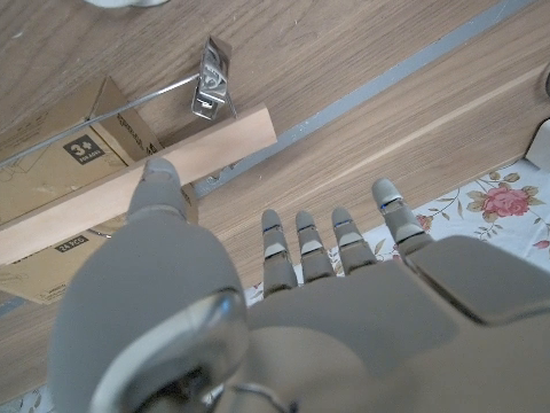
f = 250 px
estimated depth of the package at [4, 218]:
0.197 meters.
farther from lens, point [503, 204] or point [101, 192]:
Point [503, 204].
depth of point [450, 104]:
0.335 meters.
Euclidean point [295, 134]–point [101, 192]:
0.204 meters.
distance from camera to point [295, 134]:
0.301 meters.
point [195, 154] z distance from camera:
0.191 meters.
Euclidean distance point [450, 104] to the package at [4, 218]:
0.480 meters.
